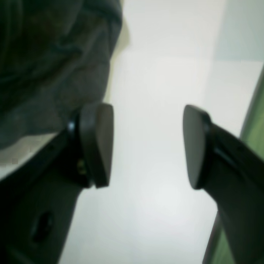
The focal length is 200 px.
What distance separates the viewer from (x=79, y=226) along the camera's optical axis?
9.87 inches

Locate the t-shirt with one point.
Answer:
(8,73)

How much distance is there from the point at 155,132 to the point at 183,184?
0.093 m

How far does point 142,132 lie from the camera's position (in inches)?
10.74

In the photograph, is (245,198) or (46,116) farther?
(46,116)

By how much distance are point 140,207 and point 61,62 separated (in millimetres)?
205

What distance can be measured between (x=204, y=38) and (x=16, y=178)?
0.317m

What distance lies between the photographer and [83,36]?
0.719 ft

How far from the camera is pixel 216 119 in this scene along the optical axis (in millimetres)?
311

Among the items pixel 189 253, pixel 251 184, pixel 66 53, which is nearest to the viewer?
pixel 251 184

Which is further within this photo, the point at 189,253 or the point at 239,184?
the point at 189,253

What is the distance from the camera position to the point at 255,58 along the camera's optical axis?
33.4 centimetres

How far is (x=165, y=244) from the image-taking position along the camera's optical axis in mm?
289

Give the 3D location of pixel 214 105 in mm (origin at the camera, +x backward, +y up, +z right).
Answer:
(-309, 41, 131)

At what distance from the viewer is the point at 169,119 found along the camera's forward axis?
28.5cm

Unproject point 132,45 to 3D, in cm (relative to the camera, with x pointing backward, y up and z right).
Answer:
(-26.5, 11.4, 0.1)

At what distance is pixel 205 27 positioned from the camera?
29.9 centimetres

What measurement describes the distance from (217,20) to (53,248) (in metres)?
0.357
